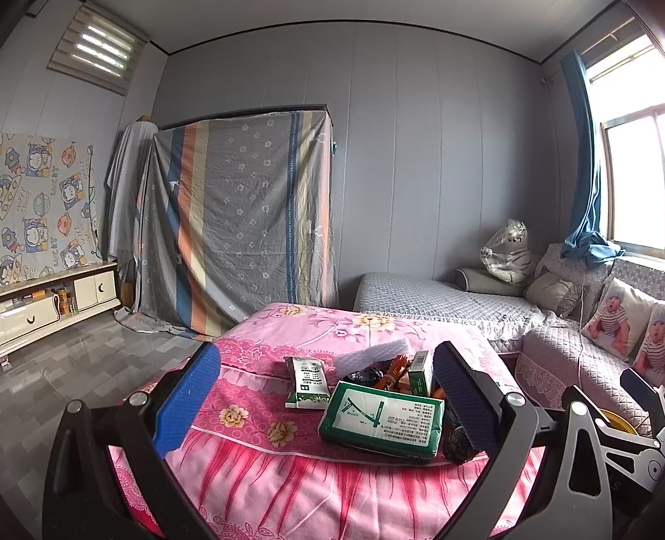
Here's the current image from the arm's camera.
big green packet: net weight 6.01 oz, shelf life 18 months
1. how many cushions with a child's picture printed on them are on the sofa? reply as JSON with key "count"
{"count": 2}
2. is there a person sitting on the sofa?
No, nobody is sitting on the sofa.
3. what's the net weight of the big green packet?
6.01 oz
4. Compare the depth of point [466, 423] and the smaller green-and-white sachet at [306, 381]. Which is farther? Answer in a sentence.
The smaller green-and-white sachet at [306, 381] is further away.
5. What's the camera's distance to the pink floral cloth at [259, 469], in m? Answer in a sentence.
It's roughly 0.252 m from the lens.
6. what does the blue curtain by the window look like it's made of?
fabric
7. the depth at point [492, 119], in m? Tell me briefly.
About 1.802 m from the camera.
8. The small upright green box at [421, 371] vs the big green packet at [380, 417], which is nearer the lens? Tell me briefly.
Closer: the big green packet
